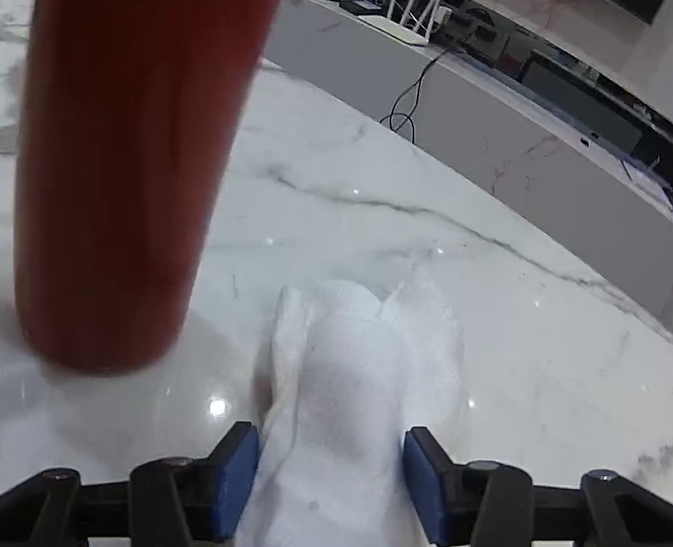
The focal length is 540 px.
[request] Quick one: depth of the white marble table at (562, 343) (centimeters)? Just the number.
[reply] 29.3
[request] Which has the larger distance to the camera, the spot at (517, 532) or the tall red bottle at (125, 123)?
[reply] tall red bottle at (125, 123)
[request] the spot at (456, 4) further from lens than the spot at (225, 251)
[reply] Yes.
